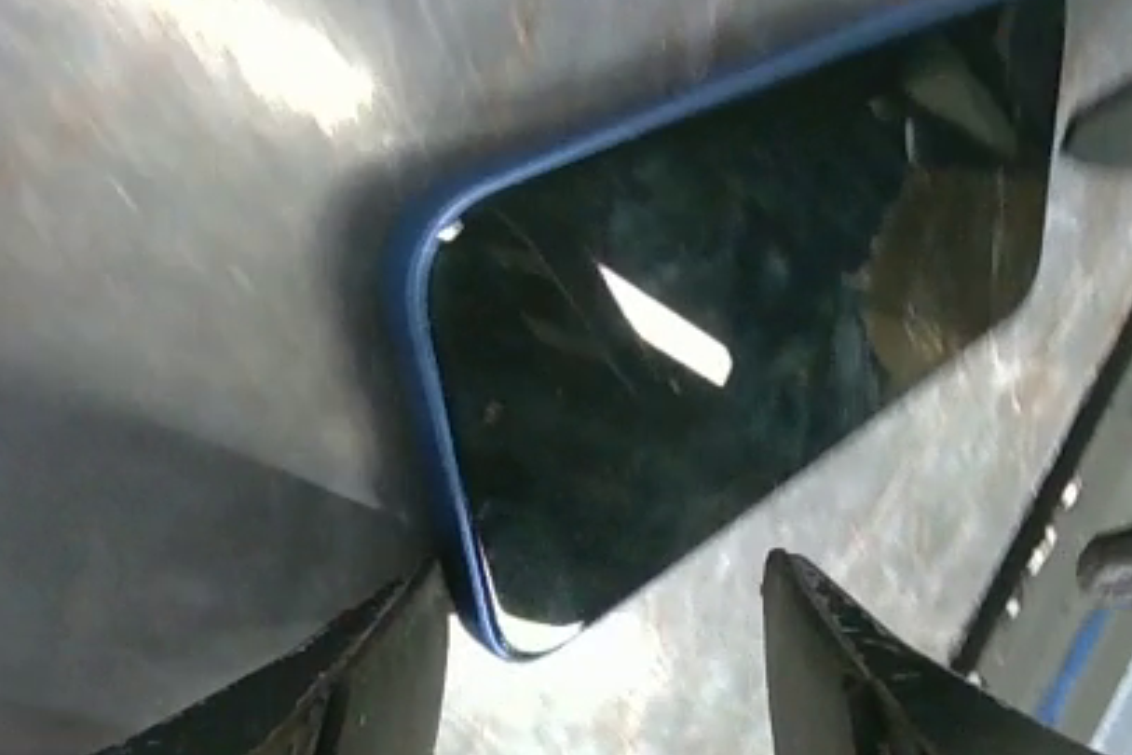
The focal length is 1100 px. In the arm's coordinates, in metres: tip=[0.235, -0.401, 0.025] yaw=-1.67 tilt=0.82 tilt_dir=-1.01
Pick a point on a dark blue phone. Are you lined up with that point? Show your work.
Dark blue phone: at (661, 306)
Where the gripper would land if lowered vertically: (565, 552)
Gap right in the picture ≈ 0.020 m
Gap up in the picture ≈ 0.031 m
Picture right, in the arm's axes = (cos(yaw), sin(yaw)) = (cos(-1.67), sin(-1.67)) = (-0.099, -0.995)
Picture up, in the arm's axes = (-sin(yaw), cos(yaw)) = (0.995, -0.099)
Move = gap right · picture right + gap up · picture up = 0.020 · (-0.099, -0.995) + 0.031 · (0.995, -0.099) = (0.029, -0.023) m
Target = tip + move = (0.235, -0.401) + (0.029, -0.023) = (0.264, -0.424) m
Distance to move = √(0.029² + (-0.023)²) = 0.037 m
Lined up (within 0.02 m)? 0.037 ≥ 0.02, so no
